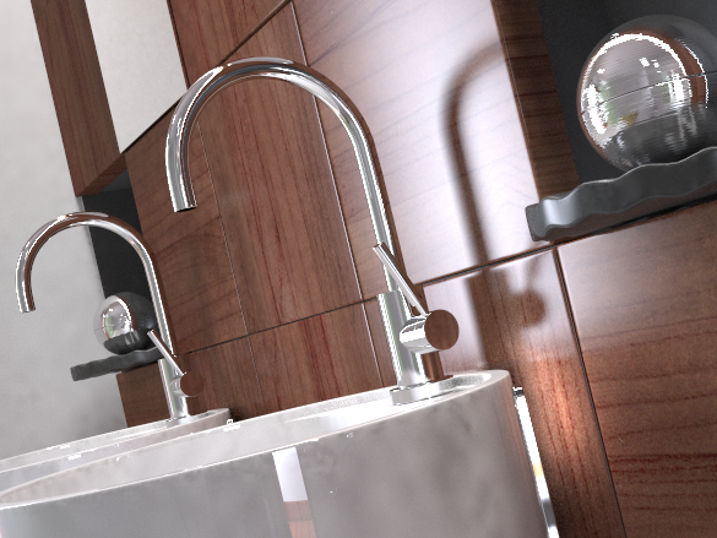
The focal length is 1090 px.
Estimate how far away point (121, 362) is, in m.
1.754
